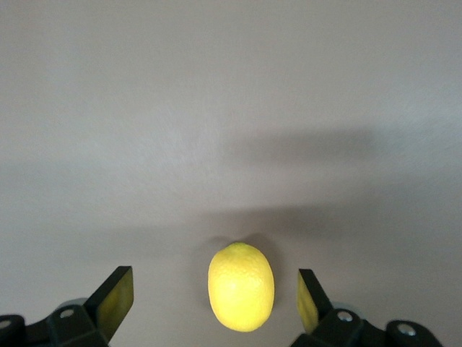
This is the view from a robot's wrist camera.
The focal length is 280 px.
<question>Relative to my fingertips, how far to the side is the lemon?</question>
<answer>1.7 centimeters to the right</answer>
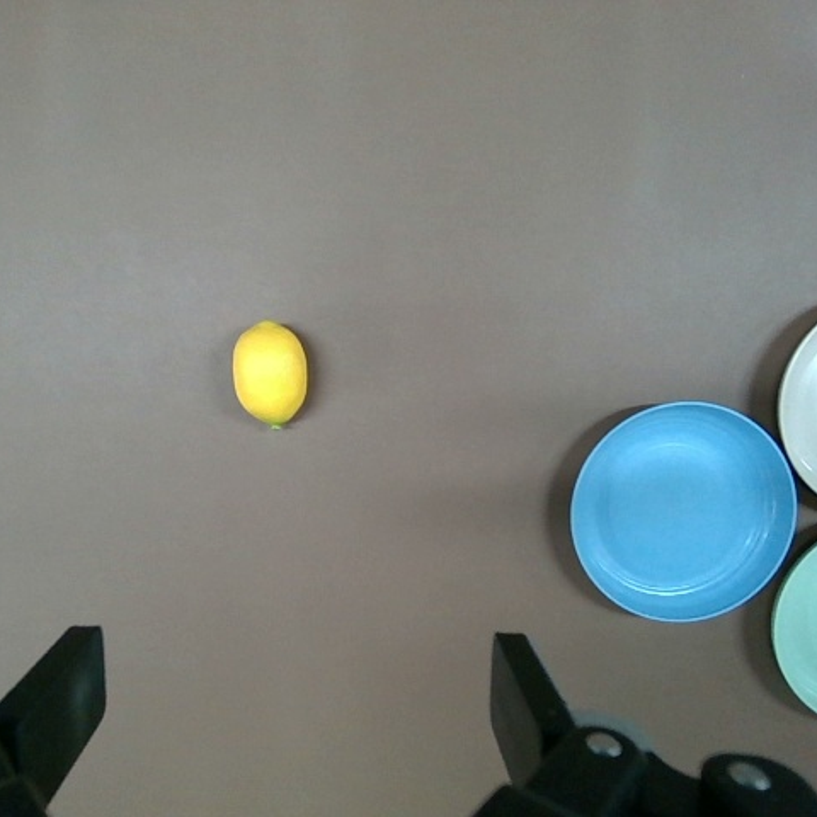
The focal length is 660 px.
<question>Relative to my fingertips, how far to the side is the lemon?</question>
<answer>4.8 centimeters to the left</answer>
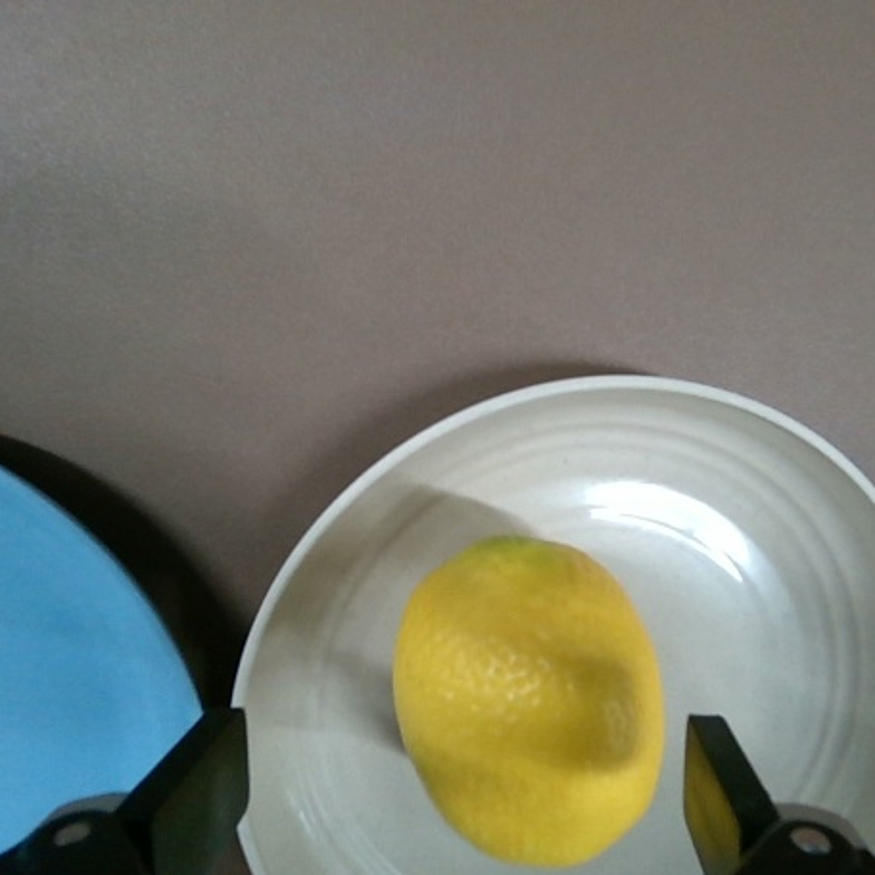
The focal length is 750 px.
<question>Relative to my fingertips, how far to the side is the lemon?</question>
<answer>1.3 centimeters to the right</answer>
